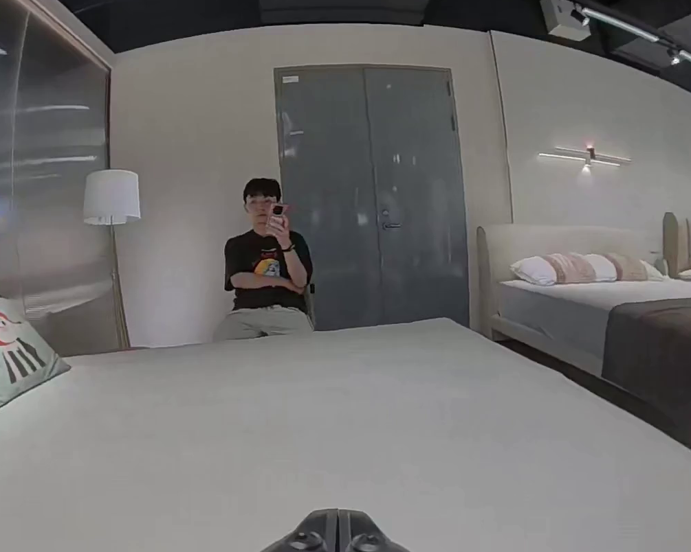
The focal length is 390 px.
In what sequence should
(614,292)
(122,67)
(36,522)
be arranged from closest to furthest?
1. (36,522)
2. (614,292)
3. (122,67)

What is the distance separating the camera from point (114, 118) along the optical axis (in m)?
2.744

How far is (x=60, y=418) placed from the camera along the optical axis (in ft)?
2.303

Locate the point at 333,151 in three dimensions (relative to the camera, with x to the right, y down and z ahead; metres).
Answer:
(-0.090, -0.975, 2.972)

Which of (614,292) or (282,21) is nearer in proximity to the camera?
(614,292)

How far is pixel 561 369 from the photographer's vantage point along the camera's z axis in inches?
81.34

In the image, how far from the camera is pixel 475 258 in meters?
3.149

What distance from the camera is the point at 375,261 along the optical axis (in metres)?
3.060

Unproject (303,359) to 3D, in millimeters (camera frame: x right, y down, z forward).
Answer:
(-118, 231, 1068)

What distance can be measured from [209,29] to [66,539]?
3.553m

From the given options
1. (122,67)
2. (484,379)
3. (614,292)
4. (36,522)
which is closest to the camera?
(36,522)

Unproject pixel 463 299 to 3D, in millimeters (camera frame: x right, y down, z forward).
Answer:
(977, 180, 3162)

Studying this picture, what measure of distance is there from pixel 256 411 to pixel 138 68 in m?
3.289

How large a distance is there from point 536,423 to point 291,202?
2634 millimetres

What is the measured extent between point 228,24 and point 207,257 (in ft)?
6.554

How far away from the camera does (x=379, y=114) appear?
9.821 feet

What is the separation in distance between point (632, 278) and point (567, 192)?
988 millimetres

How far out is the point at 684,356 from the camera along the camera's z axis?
43.45 inches

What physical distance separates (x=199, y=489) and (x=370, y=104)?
306.5 centimetres

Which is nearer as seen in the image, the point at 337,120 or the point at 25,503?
the point at 25,503

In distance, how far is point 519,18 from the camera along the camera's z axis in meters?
3.091

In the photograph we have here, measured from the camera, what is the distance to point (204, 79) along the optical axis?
2.820 m
